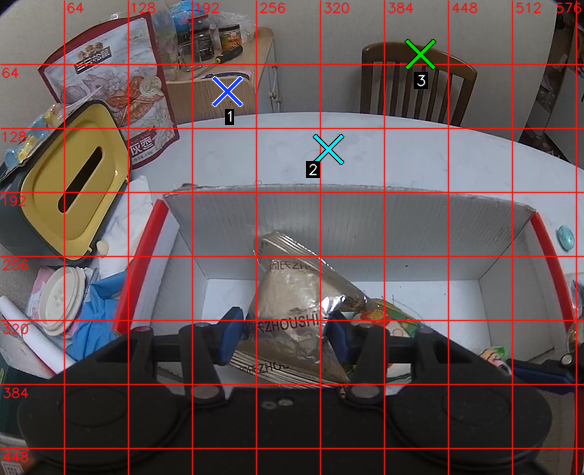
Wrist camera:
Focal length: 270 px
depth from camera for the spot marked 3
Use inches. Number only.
27

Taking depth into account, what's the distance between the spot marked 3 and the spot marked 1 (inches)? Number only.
29

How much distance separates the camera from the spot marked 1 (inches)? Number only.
16

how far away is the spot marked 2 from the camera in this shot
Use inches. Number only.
14

